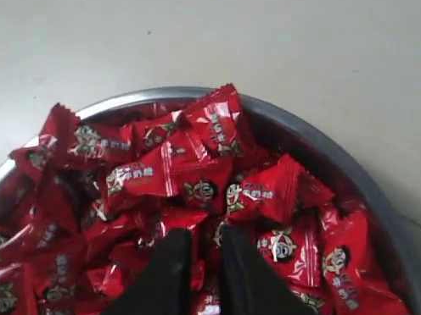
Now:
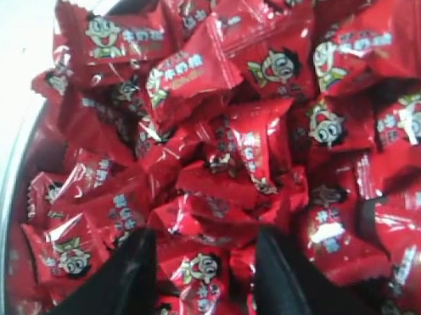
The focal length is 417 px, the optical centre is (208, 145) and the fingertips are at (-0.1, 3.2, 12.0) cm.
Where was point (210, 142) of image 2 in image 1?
[143, 229]
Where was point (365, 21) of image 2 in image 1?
[260, 179]
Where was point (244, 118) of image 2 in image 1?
[171, 218]
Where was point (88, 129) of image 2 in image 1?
[53, 201]
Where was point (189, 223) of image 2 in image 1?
[111, 287]
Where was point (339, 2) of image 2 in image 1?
[248, 160]
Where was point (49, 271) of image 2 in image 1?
out of view
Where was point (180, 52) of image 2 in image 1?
[139, 162]
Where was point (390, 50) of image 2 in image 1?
[271, 202]
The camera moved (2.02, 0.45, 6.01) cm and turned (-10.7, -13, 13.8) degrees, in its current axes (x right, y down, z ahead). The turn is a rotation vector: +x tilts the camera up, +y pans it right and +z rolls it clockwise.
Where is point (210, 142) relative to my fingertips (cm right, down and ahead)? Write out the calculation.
In image 1: (143, 229)
Lens distortion: small
Corrected for the turn = (143, 229) rotated by (10.7, 13, -13.8) degrees = (250, 152)
Disparity in x = 250 - 210 = 40 px
Pixels from centre = 250 - 208 = 42 px
Depth = (focal length * move right - pixels from centre * move ahead) / disparity = (417 * 2.02 - 42 * 6.01) / 40 = (842.34 - 252.42) / 40 = 589.92 / 40 = 14.7 cm
Right of the camera = (x - centre x) * depth / focal length = (210 - 208) * 14.7 / 417 = 0.1 cm
Down from the camera = (y - centre y) * depth / focal length = (142 - 145) * 14.7 / 417 = -0.1 cm
Offset = (right, down, depth) - fingertips = (0.1, -0.1, 14.7) - (-0.1, 3.2, 12.0) = (0.2, -3.3, 2.7) cm
Would closing now pinch that exact spot? no
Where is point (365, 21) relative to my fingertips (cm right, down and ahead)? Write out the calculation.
In image 1: (260, 179)
Lens distortion: small
Corrected for the turn = (260, 179) rotated by (10.7, 13, -13.8) degrees = (358, 75)
Disparity in y = 75 - 21 = 54 px
Pixels from centre = 75 - 145 = -70 px
Depth = (focal length * move down - pixels from centre * move ahead) / disparity = (417 * 0.45 - (-70) * 6.01) / 54 = (187.65 - (-420.7)) / 54 = 608.35 / 54 = 11.3 cm
Right of the camera = (x - centre x) * depth / focal length = (365 - 208) * 11.3 / 417 = 4.3 cm
Down from the camera = (y - centre y) * depth / focal length = (21 - 145) * 11.3 / 417 = -3.4 cm
Offset = (right, down, depth) - fingertips = (4.3, -3.4, 11.3) - (-0.1, 3.2, 12.0) = (4.4, -6.6, -0.7) cm
Would closing now pinch that exact spot? no
